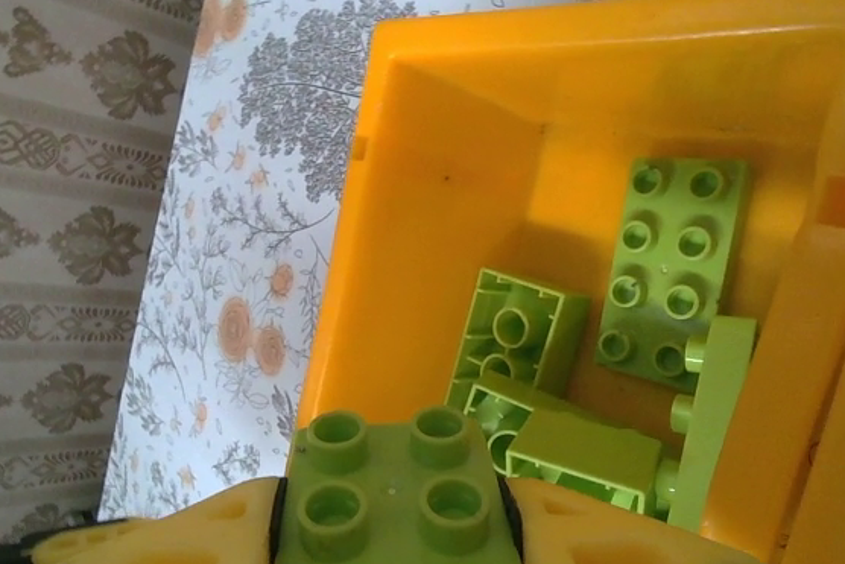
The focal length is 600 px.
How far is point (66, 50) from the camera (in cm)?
43.4
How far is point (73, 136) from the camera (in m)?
0.46
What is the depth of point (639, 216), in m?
0.17
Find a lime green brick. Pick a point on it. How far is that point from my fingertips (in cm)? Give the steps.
Where the fingertips would meet: at (395, 508), depth ≈ 9.3 cm
Lime green brick: at (398, 555), depth ≈ 7.4 cm
Forward = object depth − fingertip depth = 7.4 − 9.3 = -1.9 cm
Right of the fingertips ≈ 0.0 cm
Down from the fingertips ≈ -0.1 cm
Total distance = √(forward² + right² + down²) = √((-1.9)² + 0.0² + (-0.1)²) = 1.9 cm
